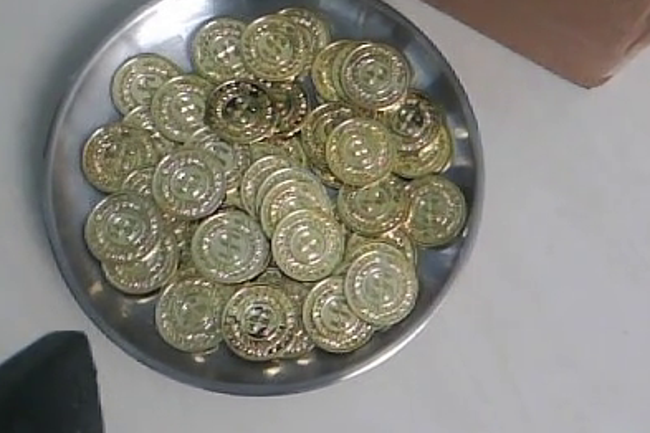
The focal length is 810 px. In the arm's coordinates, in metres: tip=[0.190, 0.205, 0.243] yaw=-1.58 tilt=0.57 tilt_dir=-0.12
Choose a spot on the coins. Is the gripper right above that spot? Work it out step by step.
Coins: at (273, 202)
Going straight down, the gripper lands at: (337, 342)
Error right in the picture ≈ -0.032 m
Error up in the picture ≈ 0.064 m
Picture right, in the arm's axes = (cos(yaw), sin(yaw)) = (cos(-1.58), sin(-1.58)) = (-0.009, -1.000)
Picture up, in the arm's axes = (-sin(yaw), cos(yaw)) = (1.000, -0.009)
Move = error right × picture right + error up × picture up = -0.032 × (-0.009, -1.000) + 0.064 × (1.000, -0.009) = (0.064, 0.031) m
Target = tip + move = (0.190, 0.205) + (0.064, 0.031) = (0.254, 0.236) m
Length of the move = √(0.064² + 0.031²) = 0.071 m
Lined up (within 0.02 m)? 0.071 ≥ 0.02, so no
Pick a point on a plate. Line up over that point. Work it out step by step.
Plate: at (73, 119)
Going straight down, the gripper lands at: (337, 342)
Error right in the picture ≈ -0.127 m
Error up in the picture ≈ 0.101 m
Picture right, in the arm's axes = (cos(yaw), sin(yaw)) = (cos(-1.58), sin(-1.58)) = (-0.009, -1.000)
Picture up, in the arm's axes = (-sin(yaw), cos(yaw)) = (1.000, -0.009)
Move = error right × picture right + error up × picture up = -0.127 × (-0.009, -1.000) + 0.101 × (1.000, -0.009) = (0.102, 0.126) m
Target = tip + move = (0.190, 0.205) + (0.102, 0.126) = (0.292, 0.331) m
Length of the move = √(0.102² + 0.126²) = 0.162 m
Already lined up (within 0.02 m)? 0.162 ≥ 0.02, so no
